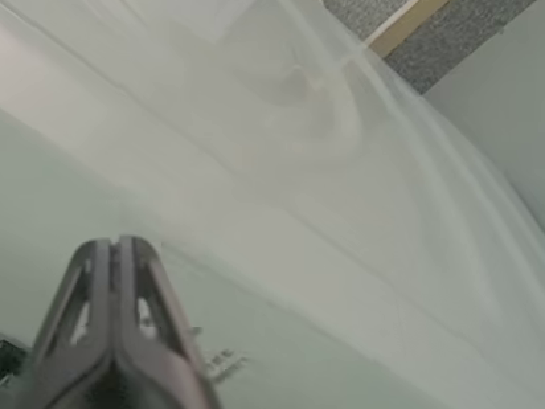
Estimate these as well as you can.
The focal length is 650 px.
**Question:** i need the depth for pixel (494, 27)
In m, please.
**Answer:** 0.893 metres or so.

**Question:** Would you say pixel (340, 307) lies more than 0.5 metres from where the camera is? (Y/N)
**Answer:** N

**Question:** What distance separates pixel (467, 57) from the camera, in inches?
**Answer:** I'd say 35.9 inches.

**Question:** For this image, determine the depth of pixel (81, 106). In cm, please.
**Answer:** That's 17.7 centimetres.

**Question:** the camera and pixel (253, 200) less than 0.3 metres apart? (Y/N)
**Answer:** Y

